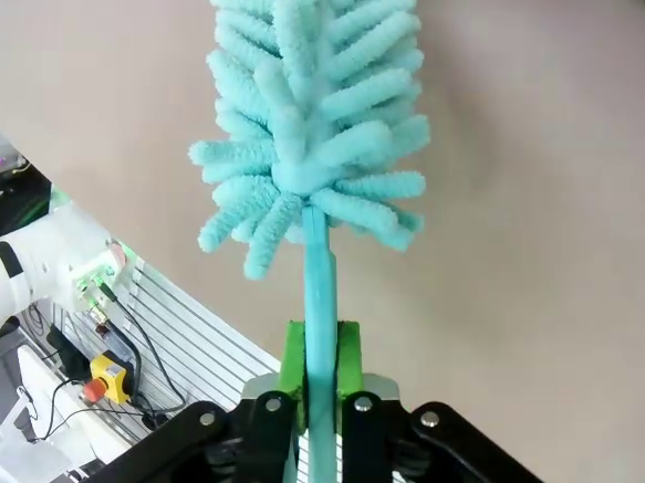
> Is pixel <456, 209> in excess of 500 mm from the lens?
no
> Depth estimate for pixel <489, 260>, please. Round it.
26 cm
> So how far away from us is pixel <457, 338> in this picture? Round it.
29 cm
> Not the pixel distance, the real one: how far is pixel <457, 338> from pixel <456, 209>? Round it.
10 cm
